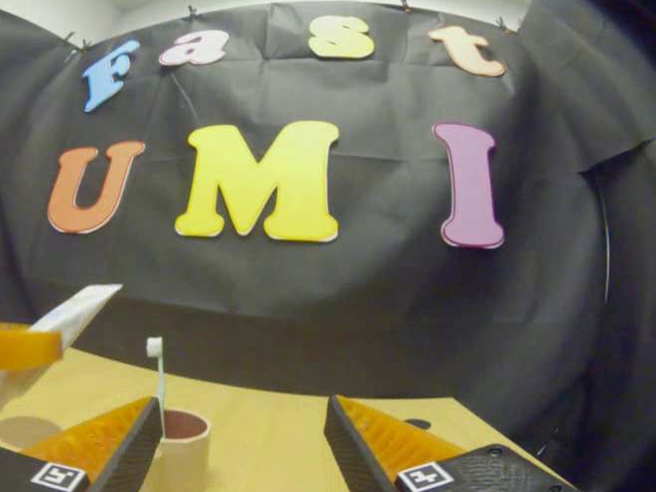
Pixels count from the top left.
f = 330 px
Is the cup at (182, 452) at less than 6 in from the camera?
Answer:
Nope.
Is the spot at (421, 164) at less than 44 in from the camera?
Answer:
Yep.
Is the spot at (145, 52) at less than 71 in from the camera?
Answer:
Yep.
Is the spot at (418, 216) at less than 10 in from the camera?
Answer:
Nope.
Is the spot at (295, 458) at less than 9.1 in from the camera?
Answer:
Nope.
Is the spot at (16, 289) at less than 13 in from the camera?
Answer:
Nope.
